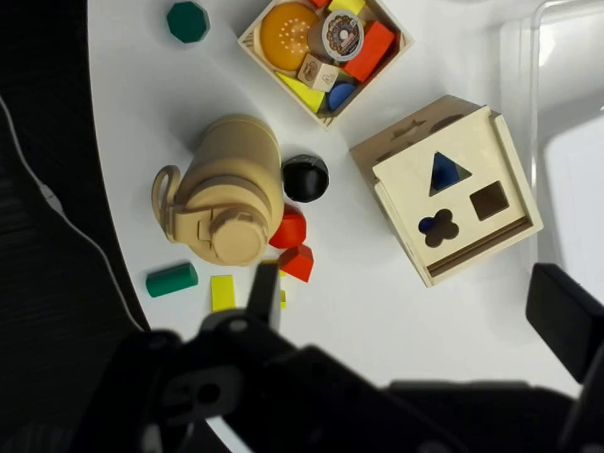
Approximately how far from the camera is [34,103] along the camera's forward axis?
1.112 metres

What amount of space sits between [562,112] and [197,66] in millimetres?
464

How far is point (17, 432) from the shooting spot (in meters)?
1.504

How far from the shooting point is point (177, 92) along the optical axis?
527 mm

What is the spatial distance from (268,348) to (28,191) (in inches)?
50.89

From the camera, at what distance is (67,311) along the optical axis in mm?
1349

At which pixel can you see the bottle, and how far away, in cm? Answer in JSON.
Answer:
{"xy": [246, 148], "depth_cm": 41.4}

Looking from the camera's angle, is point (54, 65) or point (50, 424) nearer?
point (54, 65)

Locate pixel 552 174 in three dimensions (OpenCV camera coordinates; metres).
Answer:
(0.260, -0.054, 0.471)

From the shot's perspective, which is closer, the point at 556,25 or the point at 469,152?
the point at 469,152

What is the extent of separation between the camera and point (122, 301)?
1.359m

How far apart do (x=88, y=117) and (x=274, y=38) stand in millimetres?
815

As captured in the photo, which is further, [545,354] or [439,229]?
[545,354]

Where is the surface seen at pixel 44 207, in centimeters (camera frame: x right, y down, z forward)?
(-66.6, -4.8, 121.6)

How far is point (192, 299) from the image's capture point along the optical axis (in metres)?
0.628

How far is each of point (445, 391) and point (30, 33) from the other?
48.60 inches

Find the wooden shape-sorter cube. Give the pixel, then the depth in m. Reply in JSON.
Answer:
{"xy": [457, 194], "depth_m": 0.483}

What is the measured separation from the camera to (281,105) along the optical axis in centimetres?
54.8

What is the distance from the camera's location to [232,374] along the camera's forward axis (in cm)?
11.1
